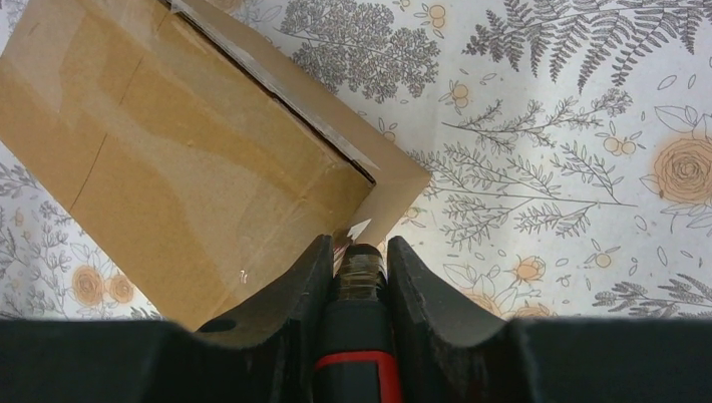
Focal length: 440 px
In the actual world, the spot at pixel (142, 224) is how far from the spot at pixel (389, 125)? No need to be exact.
0.19m
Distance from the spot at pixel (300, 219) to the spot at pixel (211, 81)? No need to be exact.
0.07m
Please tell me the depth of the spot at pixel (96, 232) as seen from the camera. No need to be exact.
0.20m
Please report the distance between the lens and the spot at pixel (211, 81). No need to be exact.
0.18m
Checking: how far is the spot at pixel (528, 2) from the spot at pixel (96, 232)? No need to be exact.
0.30m
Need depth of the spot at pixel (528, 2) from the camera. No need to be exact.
0.29m
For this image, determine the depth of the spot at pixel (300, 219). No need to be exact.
0.17m
